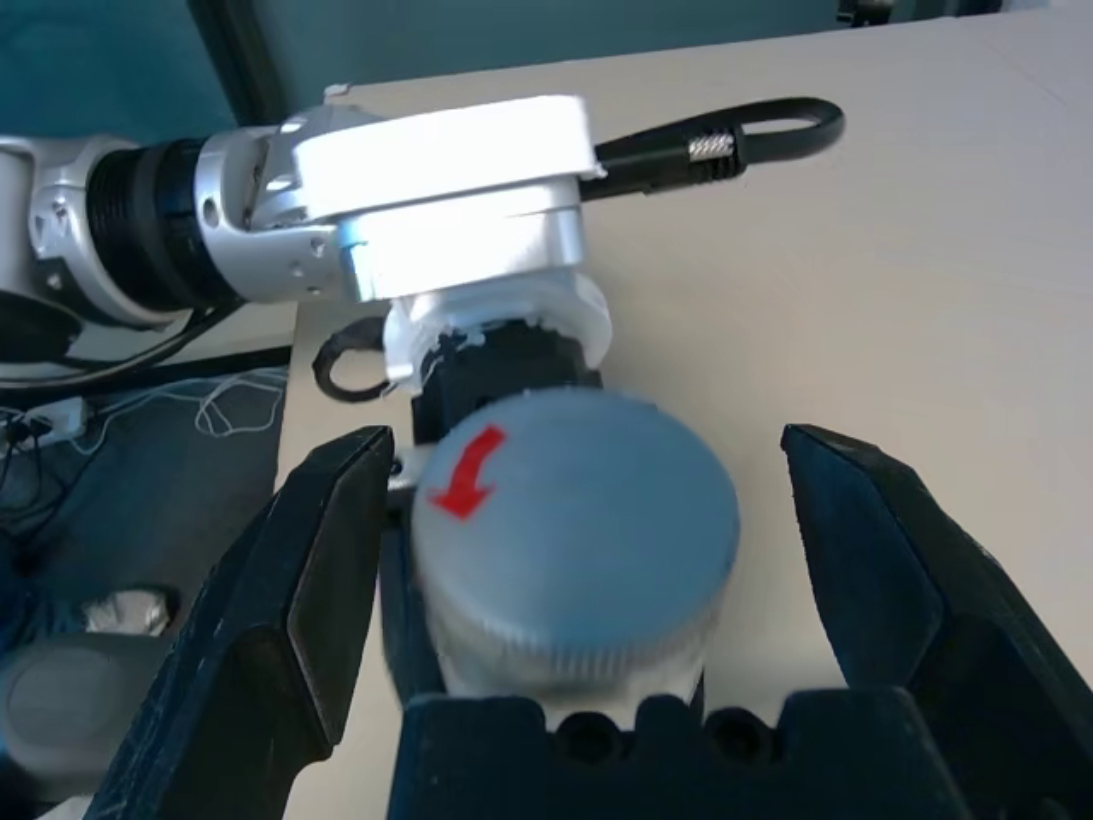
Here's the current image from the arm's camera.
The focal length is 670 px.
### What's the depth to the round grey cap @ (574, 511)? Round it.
11 centimeters.

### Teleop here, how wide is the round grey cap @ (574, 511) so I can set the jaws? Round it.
5 centimeters.

